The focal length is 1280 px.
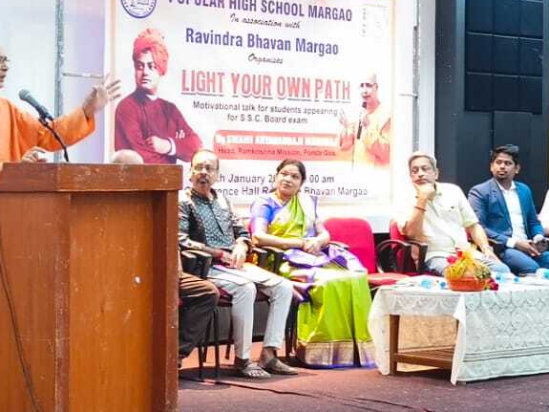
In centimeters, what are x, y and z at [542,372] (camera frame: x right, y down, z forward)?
(123, 76, 582)

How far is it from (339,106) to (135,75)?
1.36 metres

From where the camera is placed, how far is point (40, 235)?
12.3 ft

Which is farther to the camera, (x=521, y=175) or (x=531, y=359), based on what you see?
(x=521, y=175)

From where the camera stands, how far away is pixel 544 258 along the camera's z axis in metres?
7.20

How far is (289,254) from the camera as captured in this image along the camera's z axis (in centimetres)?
618

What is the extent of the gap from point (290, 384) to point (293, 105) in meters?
2.21

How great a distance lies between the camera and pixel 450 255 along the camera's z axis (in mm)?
6562

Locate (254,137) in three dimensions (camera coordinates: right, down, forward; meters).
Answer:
(-0.11, -0.38, 7.11)

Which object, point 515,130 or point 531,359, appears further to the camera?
point 515,130

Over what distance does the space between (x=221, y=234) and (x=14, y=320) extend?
219 centimetres

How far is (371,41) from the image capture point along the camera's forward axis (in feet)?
24.8

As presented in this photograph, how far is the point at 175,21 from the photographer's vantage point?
6784 millimetres

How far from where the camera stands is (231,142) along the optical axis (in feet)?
23.0

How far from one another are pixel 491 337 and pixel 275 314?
3.19 ft

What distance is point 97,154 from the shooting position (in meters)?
6.60

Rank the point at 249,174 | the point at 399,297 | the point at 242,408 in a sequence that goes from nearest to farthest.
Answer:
the point at 242,408 → the point at 399,297 → the point at 249,174

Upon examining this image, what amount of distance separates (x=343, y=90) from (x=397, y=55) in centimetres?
47

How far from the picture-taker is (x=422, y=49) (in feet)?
25.8

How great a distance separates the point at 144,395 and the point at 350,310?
7.13 ft

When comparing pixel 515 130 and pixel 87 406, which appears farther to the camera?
pixel 515 130

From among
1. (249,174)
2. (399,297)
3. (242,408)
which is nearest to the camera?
(242,408)

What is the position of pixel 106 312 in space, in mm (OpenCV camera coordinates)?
(-512, 323, 3937)
